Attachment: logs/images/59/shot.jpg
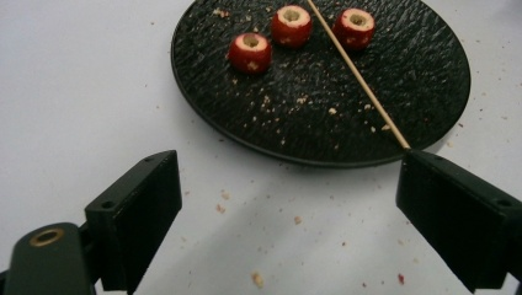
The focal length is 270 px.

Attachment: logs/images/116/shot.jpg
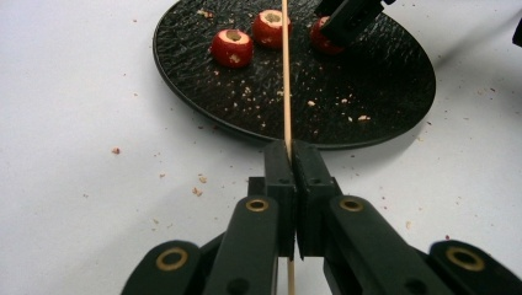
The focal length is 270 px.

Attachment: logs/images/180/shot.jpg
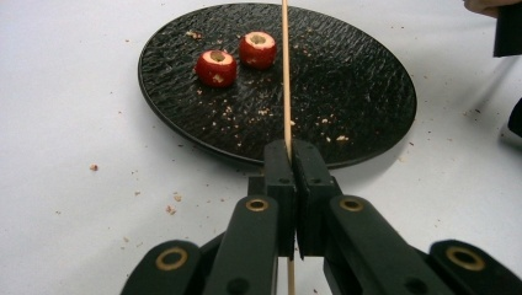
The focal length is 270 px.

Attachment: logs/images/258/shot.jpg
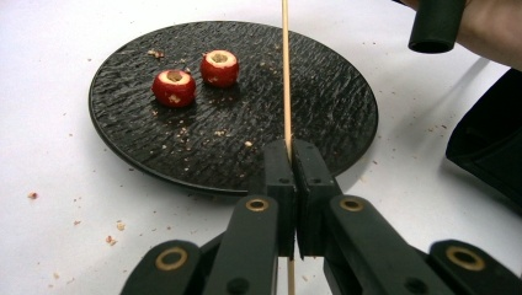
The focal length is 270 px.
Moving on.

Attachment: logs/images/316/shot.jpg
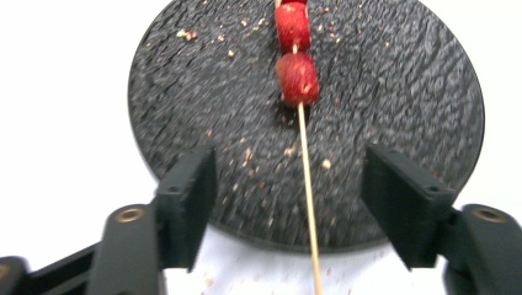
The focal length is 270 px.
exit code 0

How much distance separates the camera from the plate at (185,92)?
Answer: 16.1 cm.
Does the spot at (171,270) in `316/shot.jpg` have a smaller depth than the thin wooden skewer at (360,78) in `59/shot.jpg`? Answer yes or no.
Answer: Yes.
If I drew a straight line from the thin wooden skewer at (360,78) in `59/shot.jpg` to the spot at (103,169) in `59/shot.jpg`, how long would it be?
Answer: 17.7 cm.
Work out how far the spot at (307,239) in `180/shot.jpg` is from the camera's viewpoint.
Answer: 7.6 cm.
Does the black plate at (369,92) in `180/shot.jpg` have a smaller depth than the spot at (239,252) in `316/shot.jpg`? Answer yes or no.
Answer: No.
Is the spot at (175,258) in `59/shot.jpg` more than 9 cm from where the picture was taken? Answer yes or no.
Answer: Yes.
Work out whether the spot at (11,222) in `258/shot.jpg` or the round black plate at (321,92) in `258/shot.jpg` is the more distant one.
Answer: The round black plate at (321,92) in `258/shot.jpg`.
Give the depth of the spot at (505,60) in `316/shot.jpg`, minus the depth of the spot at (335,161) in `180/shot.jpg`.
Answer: 4.7 cm.
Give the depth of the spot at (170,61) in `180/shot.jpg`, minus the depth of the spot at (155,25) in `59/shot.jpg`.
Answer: -3.2 cm.
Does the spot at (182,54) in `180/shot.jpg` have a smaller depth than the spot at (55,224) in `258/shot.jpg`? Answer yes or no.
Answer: No.
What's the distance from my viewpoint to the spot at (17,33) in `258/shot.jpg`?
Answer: 25.5 cm.
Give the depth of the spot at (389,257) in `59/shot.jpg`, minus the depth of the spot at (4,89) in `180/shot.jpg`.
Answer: -4.9 cm.
